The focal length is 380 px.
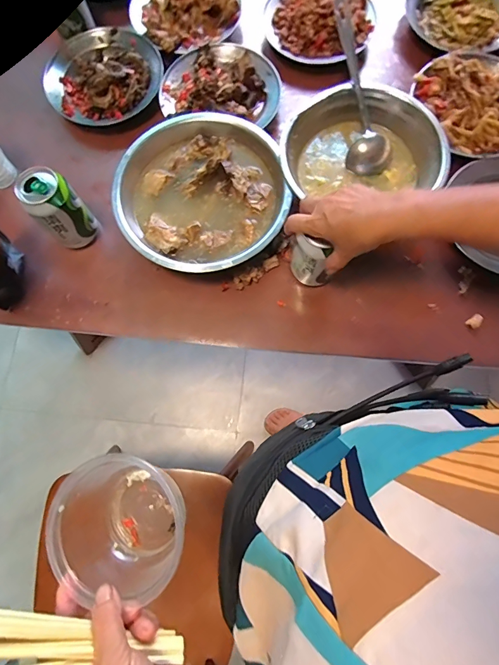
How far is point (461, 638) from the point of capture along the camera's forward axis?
0.490ft

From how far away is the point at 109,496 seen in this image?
15.00 inches

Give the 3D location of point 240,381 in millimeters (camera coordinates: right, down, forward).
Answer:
(-28, 163, 1260)

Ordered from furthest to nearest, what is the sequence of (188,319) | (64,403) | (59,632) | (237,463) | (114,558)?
(64,403), (237,463), (188,319), (114,558), (59,632)

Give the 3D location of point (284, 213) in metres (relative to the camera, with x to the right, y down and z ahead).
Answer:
(0.047, -0.161, 0.515)

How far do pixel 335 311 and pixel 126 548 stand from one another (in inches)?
15.08

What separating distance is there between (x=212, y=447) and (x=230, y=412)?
0.408ft

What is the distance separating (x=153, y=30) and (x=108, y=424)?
1.074 metres

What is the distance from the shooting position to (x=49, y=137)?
2.012ft

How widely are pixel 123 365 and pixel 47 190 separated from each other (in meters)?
0.879

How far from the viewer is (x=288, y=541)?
0.256 m

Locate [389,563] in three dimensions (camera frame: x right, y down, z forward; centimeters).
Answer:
(6.8, 11.1, 18.3)

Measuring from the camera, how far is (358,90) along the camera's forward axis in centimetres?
56.1

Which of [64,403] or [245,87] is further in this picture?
[64,403]

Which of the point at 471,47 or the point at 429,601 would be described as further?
the point at 471,47

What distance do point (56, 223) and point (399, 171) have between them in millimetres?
498

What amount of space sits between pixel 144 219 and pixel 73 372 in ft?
2.959

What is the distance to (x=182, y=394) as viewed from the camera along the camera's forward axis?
1289 millimetres

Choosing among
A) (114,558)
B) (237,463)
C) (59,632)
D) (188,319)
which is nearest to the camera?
(59,632)

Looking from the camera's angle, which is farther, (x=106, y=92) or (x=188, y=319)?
(x=106, y=92)

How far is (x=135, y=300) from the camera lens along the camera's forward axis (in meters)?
0.561

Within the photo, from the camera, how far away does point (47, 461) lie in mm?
1231

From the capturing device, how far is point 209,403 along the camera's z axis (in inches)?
50.46
